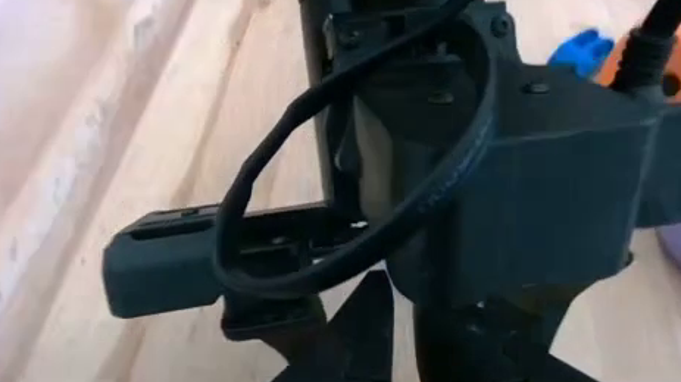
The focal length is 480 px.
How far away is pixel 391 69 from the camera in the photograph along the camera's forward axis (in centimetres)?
12.0

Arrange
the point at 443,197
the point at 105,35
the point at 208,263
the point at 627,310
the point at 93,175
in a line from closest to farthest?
1. the point at 443,197
2. the point at 208,263
3. the point at 627,310
4. the point at 93,175
5. the point at 105,35

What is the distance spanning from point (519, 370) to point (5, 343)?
0.243 metres

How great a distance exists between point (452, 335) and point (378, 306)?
0.051 ft

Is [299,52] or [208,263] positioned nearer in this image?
[208,263]

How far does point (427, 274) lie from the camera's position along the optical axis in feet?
0.293

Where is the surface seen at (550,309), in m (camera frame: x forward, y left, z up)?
(0.147, -0.067, -0.038)

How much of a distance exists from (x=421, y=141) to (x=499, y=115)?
15 mm

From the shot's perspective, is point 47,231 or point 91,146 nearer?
point 47,231

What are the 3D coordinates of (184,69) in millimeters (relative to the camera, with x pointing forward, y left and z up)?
(343, 110, 85)

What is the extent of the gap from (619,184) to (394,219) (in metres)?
0.041

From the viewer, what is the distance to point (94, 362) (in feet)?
0.714

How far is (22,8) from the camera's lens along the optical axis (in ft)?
1.207

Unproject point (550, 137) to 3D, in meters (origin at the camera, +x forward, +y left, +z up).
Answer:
(0.079, -0.036, 0.009)

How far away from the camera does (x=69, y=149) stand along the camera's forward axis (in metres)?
0.291

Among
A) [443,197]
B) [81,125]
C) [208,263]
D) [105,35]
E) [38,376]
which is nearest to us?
[443,197]

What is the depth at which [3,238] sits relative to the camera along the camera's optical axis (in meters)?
0.252

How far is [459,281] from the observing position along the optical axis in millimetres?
87

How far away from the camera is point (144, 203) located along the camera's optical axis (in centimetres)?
27.3

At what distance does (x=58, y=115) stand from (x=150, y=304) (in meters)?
0.240

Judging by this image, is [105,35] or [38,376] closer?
[38,376]

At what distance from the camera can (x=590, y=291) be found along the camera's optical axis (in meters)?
0.261

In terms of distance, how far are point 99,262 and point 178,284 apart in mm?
155
